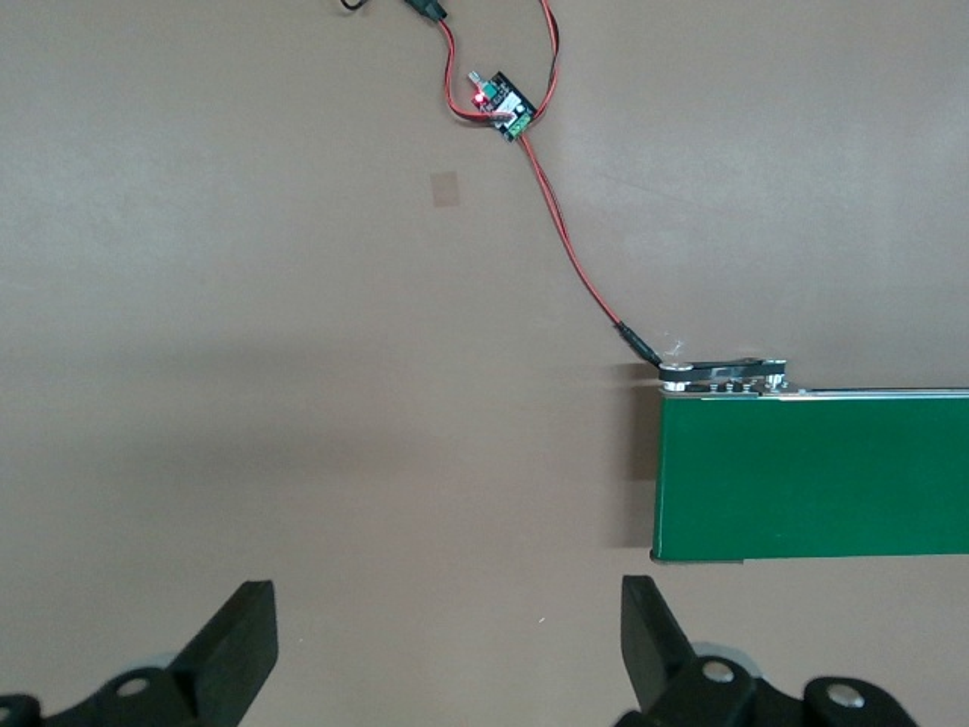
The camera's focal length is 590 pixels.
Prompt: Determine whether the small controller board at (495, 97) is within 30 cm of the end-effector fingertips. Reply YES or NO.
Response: NO

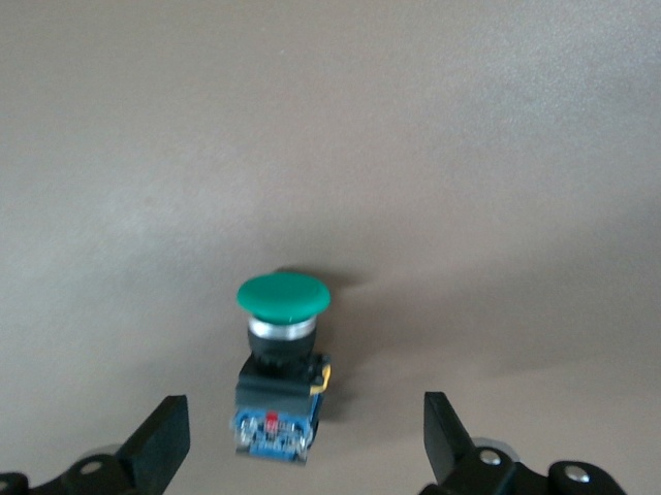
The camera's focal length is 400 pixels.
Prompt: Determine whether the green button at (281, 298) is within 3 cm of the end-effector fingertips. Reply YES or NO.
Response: NO

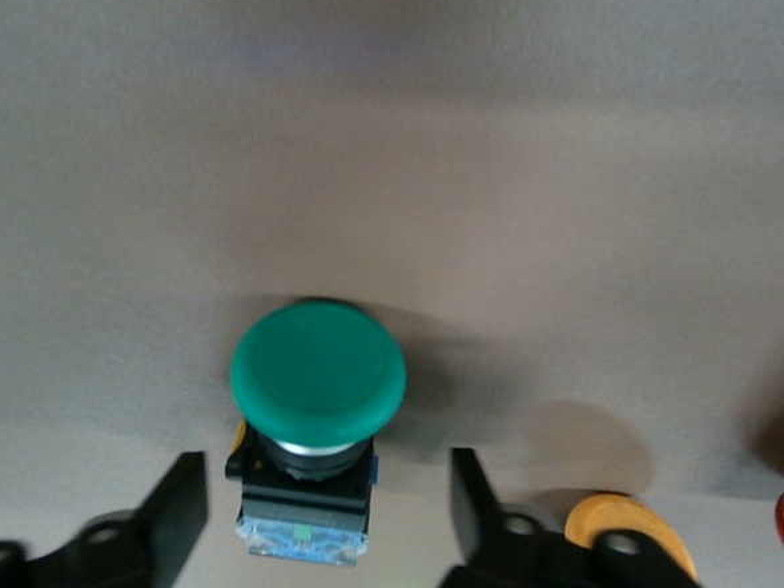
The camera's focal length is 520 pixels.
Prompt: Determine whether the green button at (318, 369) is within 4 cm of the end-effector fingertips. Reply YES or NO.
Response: NO

